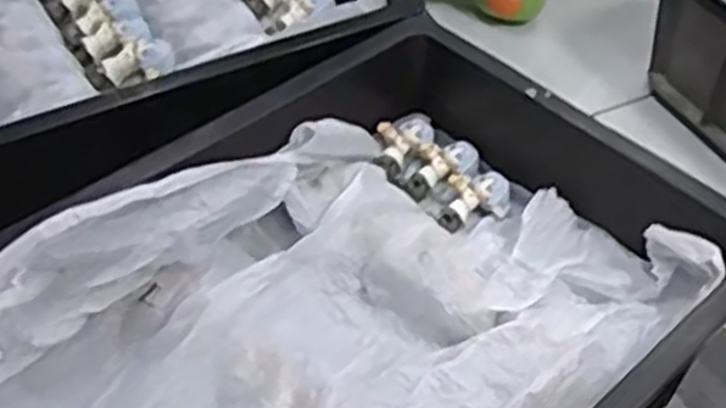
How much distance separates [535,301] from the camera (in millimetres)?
515

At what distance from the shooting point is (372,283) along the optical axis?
555 millimetres

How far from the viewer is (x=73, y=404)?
50.2 cm

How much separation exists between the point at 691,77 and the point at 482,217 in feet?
0.69

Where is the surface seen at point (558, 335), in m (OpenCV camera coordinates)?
(0.112, 0.076, 0.489)

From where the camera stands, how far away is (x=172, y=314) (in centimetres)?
53.0

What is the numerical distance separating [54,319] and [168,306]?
0.07 m

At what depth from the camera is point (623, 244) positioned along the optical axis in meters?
0.56

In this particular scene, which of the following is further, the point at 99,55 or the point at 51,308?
the point at 99,55

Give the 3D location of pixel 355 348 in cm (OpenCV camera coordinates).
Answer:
(-0.4, 8.7, 51.7)

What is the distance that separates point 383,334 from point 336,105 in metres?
0.17

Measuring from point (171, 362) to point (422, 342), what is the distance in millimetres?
148

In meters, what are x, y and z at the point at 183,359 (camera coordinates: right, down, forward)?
(-0.101, 0.090, 0.500)

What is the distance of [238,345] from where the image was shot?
0.51m

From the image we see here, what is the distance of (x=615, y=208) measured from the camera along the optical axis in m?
0.59

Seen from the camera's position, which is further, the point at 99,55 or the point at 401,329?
the point at 99,55

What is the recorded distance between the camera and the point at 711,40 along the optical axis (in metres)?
0.65

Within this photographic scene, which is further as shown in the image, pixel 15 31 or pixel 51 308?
pixel 15 31

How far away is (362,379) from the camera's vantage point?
48.4 cm

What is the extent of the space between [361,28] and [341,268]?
17.9cm

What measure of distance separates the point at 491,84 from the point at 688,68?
0.16 metres
